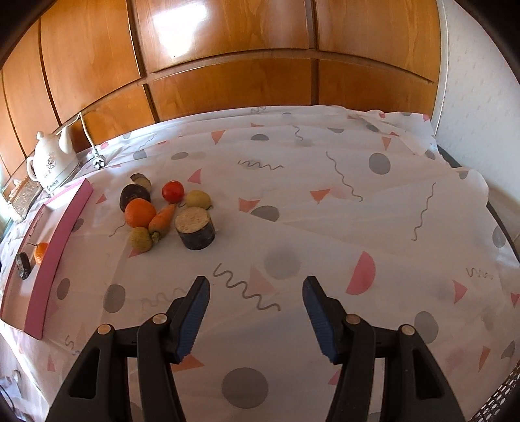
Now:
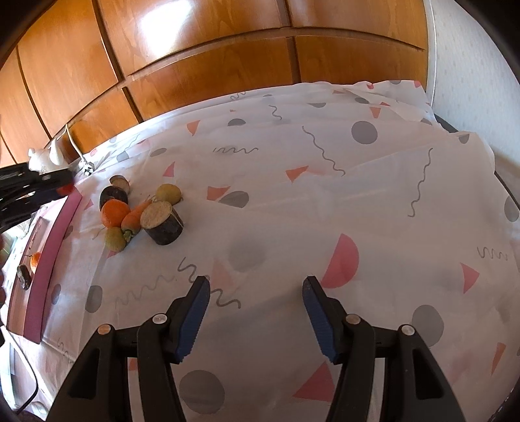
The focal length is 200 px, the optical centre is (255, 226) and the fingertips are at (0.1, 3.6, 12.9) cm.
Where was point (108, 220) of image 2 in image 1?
[134, 219]
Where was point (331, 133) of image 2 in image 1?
[350, 161]
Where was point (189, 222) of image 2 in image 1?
[223, 230]
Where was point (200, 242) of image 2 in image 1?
[235, 250]
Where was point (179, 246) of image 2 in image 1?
[213, 252]
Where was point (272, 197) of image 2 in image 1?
[300, 214]
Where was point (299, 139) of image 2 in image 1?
[321, 162]
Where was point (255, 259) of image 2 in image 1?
[291, 268]
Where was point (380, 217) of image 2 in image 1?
[390, 239]
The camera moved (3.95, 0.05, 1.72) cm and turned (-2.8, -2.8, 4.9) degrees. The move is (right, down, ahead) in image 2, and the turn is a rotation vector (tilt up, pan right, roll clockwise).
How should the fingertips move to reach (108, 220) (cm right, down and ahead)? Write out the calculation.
Match in image 1: (134, 219)
Lens distortion: too large to triangulate
Depth by eye ≈ 17.7 cm
Right of the camera ≈ -16.2 cm
Down from the camera ≈ -0.7 cm
Offset = (right, down, depth) - fingertips = (-16.2, -0.7, 17.7) - (0.1, 3.6, 12.9) = (-16.3, -4.3, 4.8) cm
Is that point where the fingertips would close? no
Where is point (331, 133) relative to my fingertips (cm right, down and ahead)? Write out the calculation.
Match in image 1: (350, 161)
Lens distortion: too large to triangulate
Depth by eye ≈ 19.8 cm
Right of the camera ≈ 8.6 cm
Down from the camera ≈ -10.6 cm
Offset = (right, down, depth) - fingertips = (8.6, -10.6, 19.8) - (0.1, 3.6, 12.9) = (8.5, -14.2, 6.9) cm
Is that point where the fingertips would close? no
